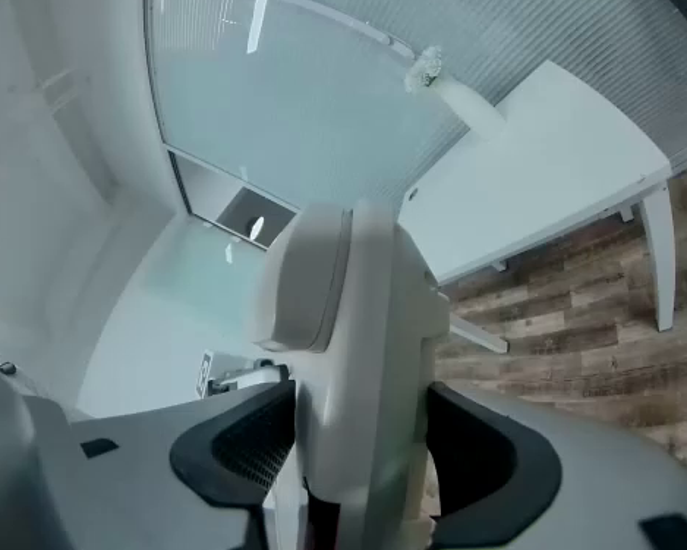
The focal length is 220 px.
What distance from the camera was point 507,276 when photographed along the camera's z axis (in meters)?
1.00

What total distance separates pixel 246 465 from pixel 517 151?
58.7cm

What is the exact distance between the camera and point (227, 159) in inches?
42.41

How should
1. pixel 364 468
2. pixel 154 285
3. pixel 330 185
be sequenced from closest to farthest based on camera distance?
1. pixel 364 468
2. pixel 330 185
3. pixel 154 285

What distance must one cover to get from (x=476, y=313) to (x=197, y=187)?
7.215 feet

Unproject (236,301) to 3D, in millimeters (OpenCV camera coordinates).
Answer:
(-878, 217, 1733)

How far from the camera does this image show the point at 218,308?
5.448 feet

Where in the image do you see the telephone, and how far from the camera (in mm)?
(366, 339), 75 mm

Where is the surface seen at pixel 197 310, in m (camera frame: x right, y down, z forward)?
(-1.155, 0.278, 1.581)

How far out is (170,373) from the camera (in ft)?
4.47

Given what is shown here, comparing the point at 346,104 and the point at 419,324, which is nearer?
the point at 419,324

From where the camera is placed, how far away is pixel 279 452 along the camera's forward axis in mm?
88

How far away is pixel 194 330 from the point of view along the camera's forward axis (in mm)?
1528

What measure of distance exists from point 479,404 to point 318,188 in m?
1.14

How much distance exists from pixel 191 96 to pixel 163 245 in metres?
1.29

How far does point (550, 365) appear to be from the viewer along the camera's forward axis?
62.8 centimetres

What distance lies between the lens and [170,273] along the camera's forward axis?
156.6 cm

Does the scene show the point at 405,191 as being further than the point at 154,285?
No
